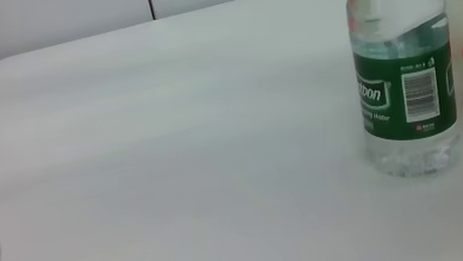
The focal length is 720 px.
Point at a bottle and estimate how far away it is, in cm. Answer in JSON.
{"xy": [398, 4], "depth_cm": 41.0}
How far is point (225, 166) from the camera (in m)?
0.50
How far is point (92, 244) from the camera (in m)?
0.44
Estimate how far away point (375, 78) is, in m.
0.43
